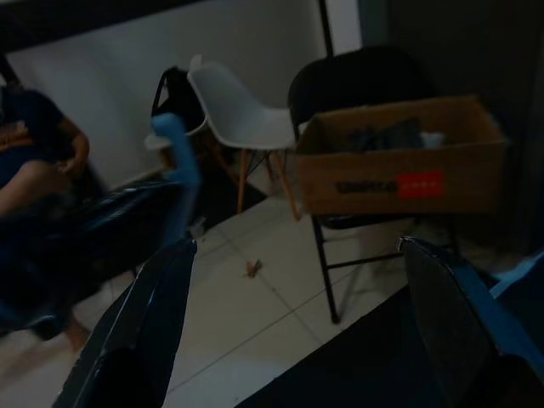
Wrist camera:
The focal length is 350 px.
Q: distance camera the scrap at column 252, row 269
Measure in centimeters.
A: 144.1 cm
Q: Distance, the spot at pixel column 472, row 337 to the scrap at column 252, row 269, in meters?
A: 1.401 m
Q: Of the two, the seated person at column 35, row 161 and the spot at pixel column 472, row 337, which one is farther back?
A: the seated person at column 35, row 161
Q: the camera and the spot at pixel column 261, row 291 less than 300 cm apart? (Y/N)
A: Y
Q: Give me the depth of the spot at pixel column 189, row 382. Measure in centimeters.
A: 106.6 cm
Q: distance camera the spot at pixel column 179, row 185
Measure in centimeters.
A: 20.4 cm
